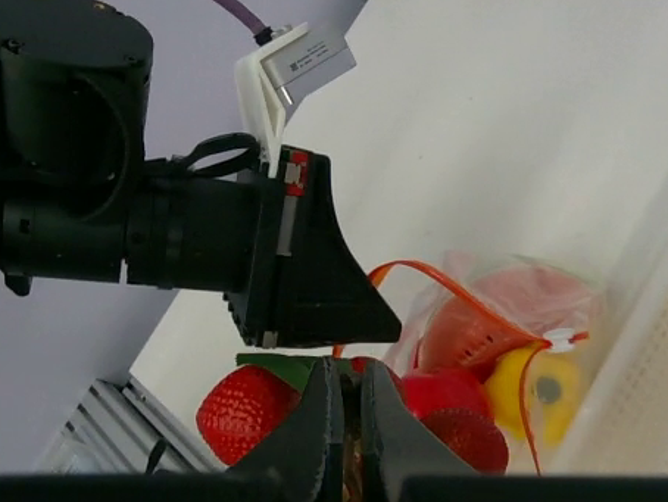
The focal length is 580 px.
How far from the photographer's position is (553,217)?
565 millimetres

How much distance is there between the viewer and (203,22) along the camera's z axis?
768 mm

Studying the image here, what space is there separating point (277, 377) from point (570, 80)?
569 mm

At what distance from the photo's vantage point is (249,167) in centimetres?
28.8

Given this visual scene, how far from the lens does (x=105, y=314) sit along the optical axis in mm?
809

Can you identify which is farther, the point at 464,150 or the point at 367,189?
the point at 367,189

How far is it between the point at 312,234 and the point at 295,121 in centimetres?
58.2

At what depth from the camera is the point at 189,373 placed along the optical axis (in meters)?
0.738

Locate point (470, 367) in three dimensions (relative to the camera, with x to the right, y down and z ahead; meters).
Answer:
(0.102, 0.087, 0.422)

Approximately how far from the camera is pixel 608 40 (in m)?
0.622

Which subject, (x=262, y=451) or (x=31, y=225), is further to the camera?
(x=31, y=225)

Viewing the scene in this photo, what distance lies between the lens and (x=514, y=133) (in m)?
0.634

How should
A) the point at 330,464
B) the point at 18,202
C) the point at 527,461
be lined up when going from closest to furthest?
1. the point at 330,464
2. the point at 18,202
3. the point at 527,461

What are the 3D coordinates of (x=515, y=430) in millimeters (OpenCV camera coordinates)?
(134, 132, 409)

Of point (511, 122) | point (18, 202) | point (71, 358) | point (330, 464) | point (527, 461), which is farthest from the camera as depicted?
point (71, 358)

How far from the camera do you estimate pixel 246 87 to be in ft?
0.865

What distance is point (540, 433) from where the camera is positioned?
1.322 feet

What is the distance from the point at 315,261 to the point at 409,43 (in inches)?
22.71

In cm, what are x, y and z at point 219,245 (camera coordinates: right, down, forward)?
(-5.3, -0.2, 27.2)

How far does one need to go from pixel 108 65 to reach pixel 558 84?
54.6 centimetres

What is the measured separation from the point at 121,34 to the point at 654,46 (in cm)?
56.3

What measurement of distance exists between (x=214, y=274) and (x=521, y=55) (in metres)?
0.541
